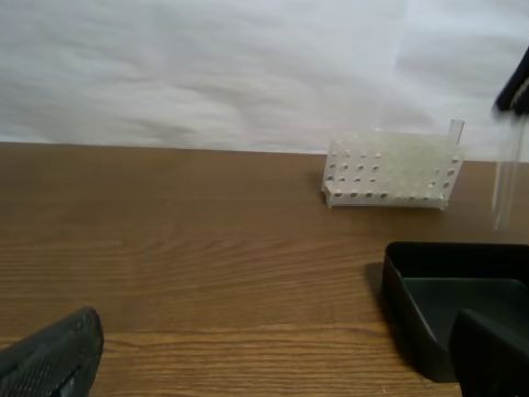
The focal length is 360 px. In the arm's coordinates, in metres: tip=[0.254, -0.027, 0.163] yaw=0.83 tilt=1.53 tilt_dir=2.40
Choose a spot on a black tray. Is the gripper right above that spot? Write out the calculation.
Black tray: pixel (505, 280)
Spot straight below the gripper: below the picture
Gap right in the picture: about 0.254 m
Gap up in the picture: about 0.247 m
Picture right, in the arm's axes = (cos(yaw), sin(yaw)) = (cos(0.83), sin(0.83)) = (0.675, 0.738)
Picture up, in the arm's axes = (-sin(yaw), cos(yaw)) = (-0.738, 0.675)
Move = gap right * picture right + gap up * picture up = 0.254 * (0.675, 0.738) + 0.247 * (-0.738, 0.675) = (-0.011, 0.354) m
Goal = tip + move = (0.254, -0.027) + (-0.011, 0.354) = (0.243, 0.327) m
Length of the move = sqrt((-0.011)^2 + 0.354^2) = 0.354 m
Lined up (within 0.02 m)? 0.354 >= 0.02, so no
